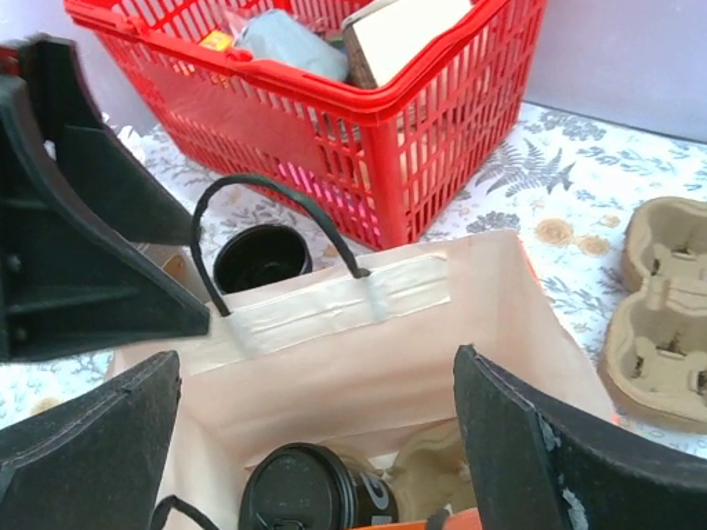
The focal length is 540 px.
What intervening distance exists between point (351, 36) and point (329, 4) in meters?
0.267

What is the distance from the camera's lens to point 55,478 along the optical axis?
0.252 feet

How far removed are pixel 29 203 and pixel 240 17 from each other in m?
0.649

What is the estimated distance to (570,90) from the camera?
2.279 ft

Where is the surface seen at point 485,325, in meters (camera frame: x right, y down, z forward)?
(0.076, 0.035, 0.317)

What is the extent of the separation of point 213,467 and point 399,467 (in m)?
0.161

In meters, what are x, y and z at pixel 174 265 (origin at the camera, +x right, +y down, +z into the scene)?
(-0.175, 0.001, 0.522)

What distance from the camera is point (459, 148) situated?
561 millimetres

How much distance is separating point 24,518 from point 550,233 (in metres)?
0.580

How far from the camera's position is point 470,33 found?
17.06 inches

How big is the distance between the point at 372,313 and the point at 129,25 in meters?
0.414

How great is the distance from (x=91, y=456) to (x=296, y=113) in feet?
1.349

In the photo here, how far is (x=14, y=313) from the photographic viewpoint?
0.188m

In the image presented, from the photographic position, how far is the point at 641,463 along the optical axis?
0.075 m

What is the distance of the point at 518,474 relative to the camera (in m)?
0.102

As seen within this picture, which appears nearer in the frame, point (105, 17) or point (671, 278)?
point (671, 278)

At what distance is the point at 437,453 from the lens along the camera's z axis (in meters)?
0.425

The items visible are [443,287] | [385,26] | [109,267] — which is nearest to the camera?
[109,267]

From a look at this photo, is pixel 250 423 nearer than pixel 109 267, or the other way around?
pixel 109 267

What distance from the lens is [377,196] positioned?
1.625ft

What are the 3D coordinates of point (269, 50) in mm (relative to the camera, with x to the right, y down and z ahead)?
(-88, -225, 576)

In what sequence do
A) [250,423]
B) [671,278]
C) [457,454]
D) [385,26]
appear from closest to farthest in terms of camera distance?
[250,423]
[457,454]
[671,278]
[385,26]

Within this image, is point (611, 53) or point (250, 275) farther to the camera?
point (611, 53)
